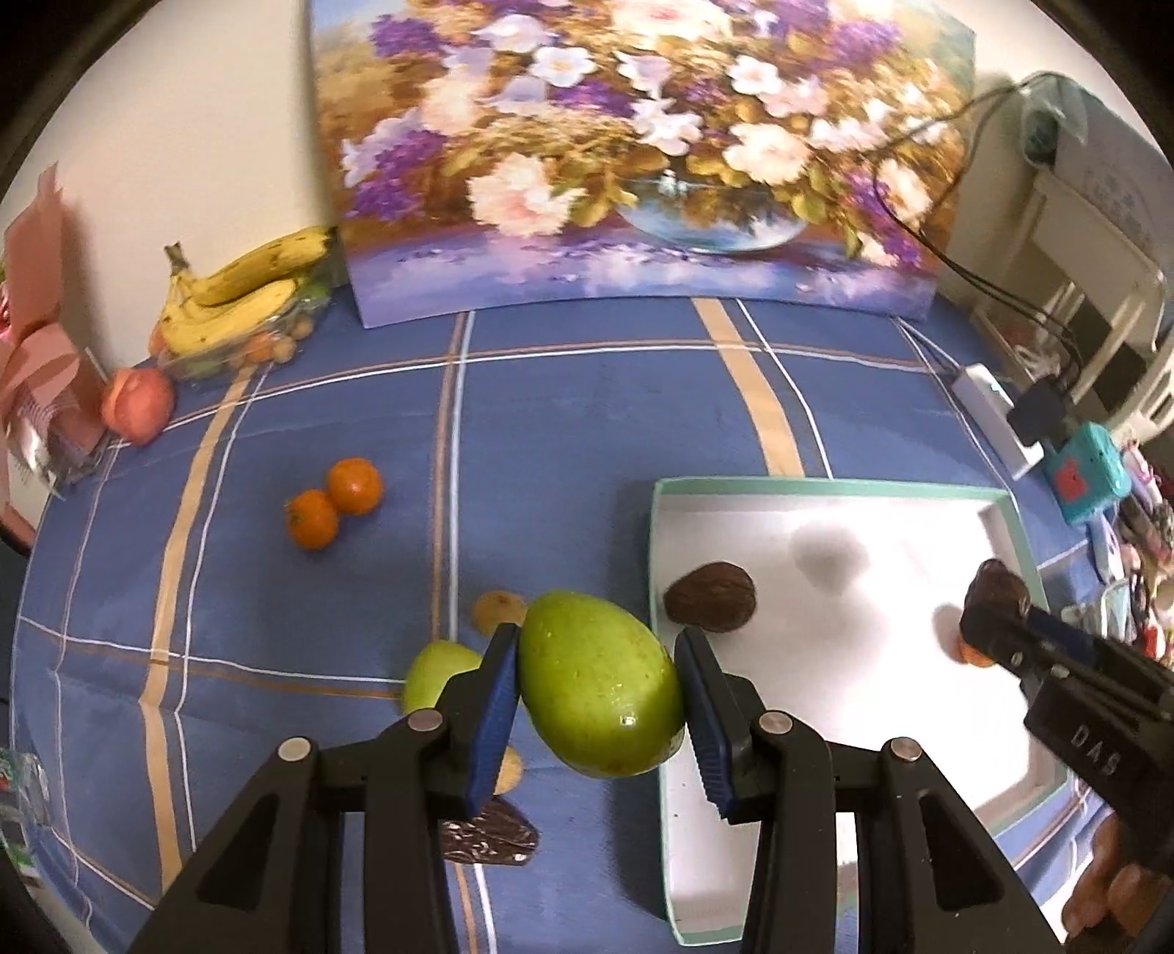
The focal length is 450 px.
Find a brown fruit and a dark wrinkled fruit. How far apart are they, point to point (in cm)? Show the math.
Brown fruit: at (495, 607), depth ≈ 20.7 cm
Dark wrinkled fruit: at (715, 597), depth ≈ 20.2 cm
Difference in the image plane ≈ 10.3 cm
Depth difference = 20.7 - 20.2 = 0.5 cm
Straight-line distance = sqrt(difference in the image plane^2 + depth difference^2) = sqrt(10.3^2 + 0.5^2) = 10.3 cm
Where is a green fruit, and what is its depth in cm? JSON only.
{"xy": [601, 690], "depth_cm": 8.9}
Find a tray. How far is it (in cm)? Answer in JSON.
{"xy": [862, 571], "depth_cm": 23.6}
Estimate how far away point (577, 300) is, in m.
0.35
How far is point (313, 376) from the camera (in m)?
0.31
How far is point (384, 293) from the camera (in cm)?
31.5
